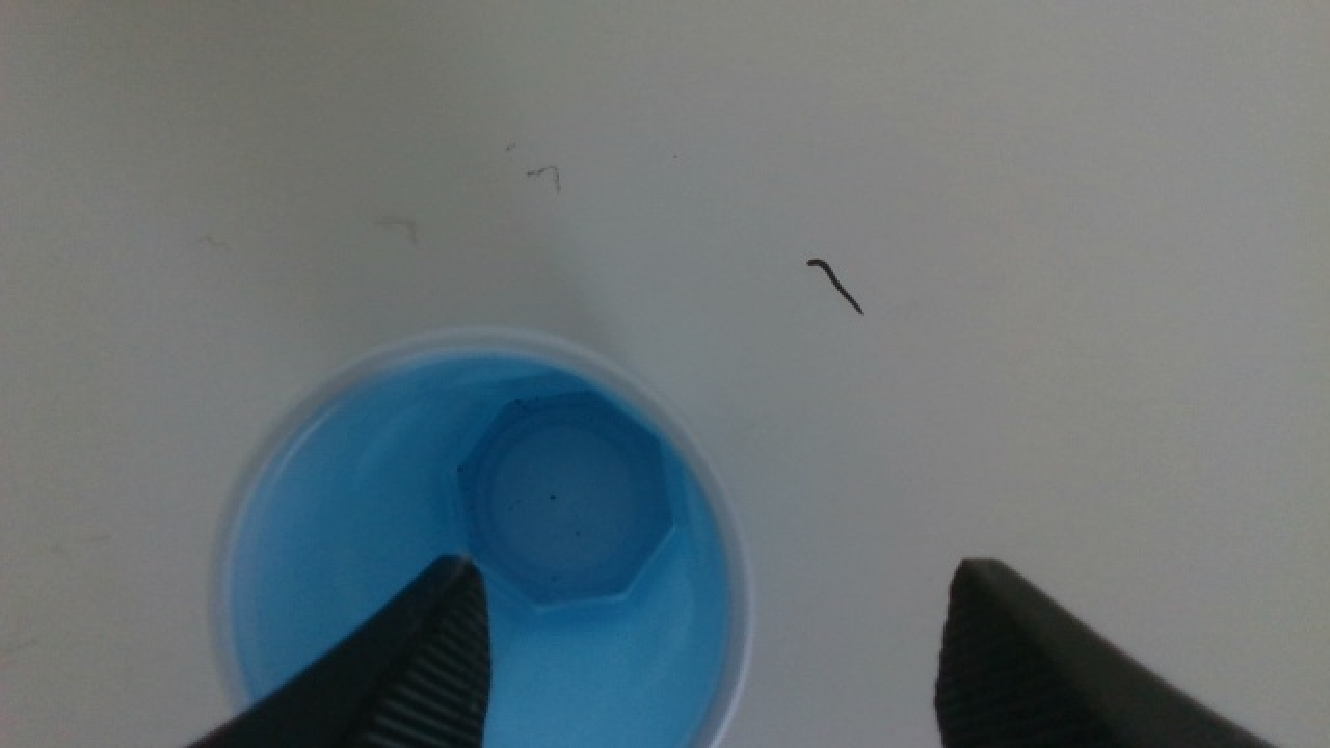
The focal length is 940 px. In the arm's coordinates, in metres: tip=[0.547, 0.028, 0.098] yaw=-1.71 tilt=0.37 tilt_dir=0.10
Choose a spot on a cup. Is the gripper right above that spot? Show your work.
Cup: pixel (555, 489)
Where the gripper would land: (733, 516)
Gap right in the picture ≈ -0.040 m
Gap up in the picture ≈ 0.005 m
Picture right, in the arm's axes = (cos(yaw), sin(yaw)) = (cos(-1.71), sin(-1.71)) = (-0.139, -0.990)
Picture up, in the arm's axes = (-sin(yaw), cos(yaw)) = (0.990, -0.139)
Move = gap right × picture right + gap up × picture up = -0.040 × (-0.139, -0.990) + 0.005 × (0.990, -0.139) = (0.011, 0.039) m
New position = tip + move = (0.547, 0.028) + (0.011, 0.039) = (0.558, 0.067) m
Length of the move = √(0.011² + 0.039²) = 0.041 m
Lined up (within 0.02 m)? 0.041 ≥ 0.02, so no
